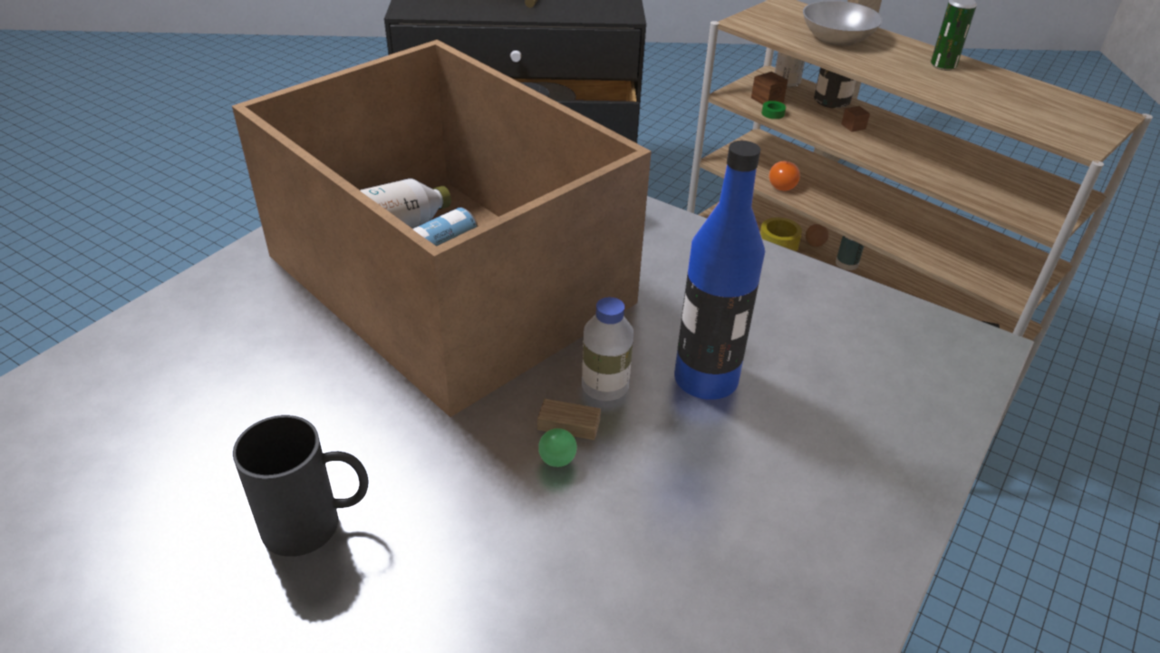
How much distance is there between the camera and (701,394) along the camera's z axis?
3.283ft

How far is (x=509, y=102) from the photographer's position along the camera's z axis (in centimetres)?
112.5

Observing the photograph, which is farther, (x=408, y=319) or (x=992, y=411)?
(x=992, y=411)

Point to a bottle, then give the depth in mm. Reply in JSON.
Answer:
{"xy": [607, 352], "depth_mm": 949}

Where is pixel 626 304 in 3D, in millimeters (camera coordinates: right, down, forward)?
(59, -28, 1115)

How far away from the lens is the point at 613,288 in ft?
3.526

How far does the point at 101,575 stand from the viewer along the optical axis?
810 mm

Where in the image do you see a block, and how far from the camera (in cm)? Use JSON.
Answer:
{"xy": [569, 418], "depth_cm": 94.8}

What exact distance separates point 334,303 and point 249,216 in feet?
6.542

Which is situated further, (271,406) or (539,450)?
(271,406)

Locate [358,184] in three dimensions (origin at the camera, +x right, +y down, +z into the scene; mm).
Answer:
(-307, -196, 1218)

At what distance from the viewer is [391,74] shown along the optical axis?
1.166 metres

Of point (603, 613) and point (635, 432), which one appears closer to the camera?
point (603, 613)

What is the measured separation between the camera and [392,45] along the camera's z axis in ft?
7.547

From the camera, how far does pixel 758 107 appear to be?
2027mm

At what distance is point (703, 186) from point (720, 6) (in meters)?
1.266

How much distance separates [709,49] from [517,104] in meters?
1.003

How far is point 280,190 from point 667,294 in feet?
1.626

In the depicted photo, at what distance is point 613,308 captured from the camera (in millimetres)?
939
